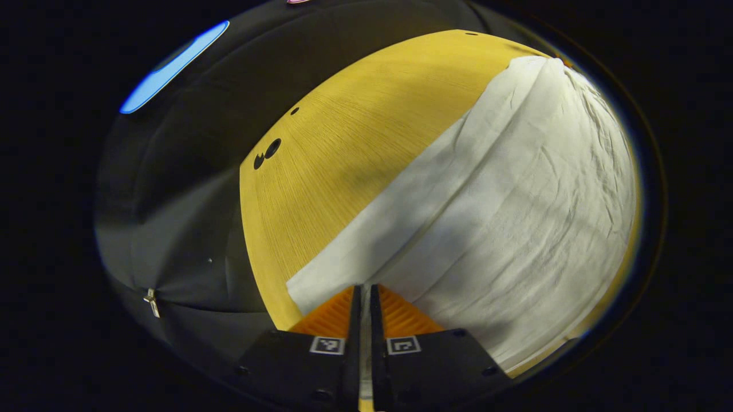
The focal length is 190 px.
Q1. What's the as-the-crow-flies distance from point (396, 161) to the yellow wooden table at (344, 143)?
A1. 8.5 centimeters

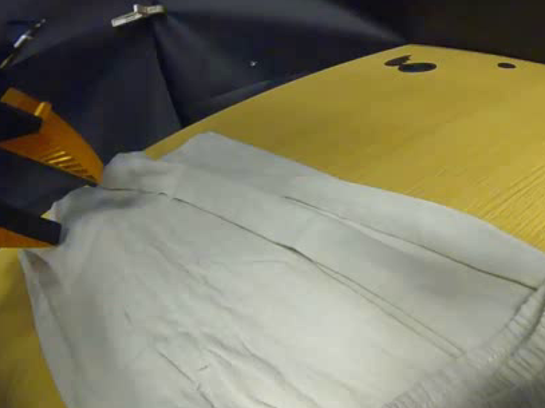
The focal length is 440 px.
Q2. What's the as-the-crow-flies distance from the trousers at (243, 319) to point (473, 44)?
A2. 62.5 centimeters

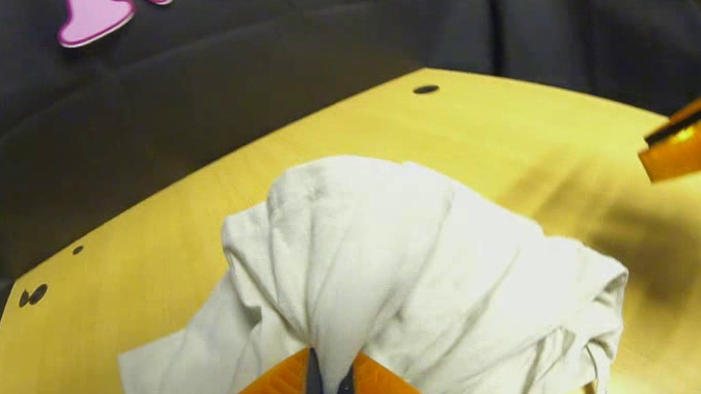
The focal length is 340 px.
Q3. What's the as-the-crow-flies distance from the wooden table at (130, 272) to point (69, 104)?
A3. 30.2 centimeters

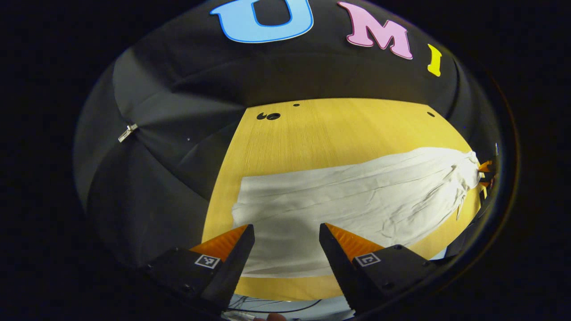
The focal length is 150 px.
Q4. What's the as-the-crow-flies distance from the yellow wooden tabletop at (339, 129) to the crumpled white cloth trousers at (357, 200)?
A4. 25.7 centimeters

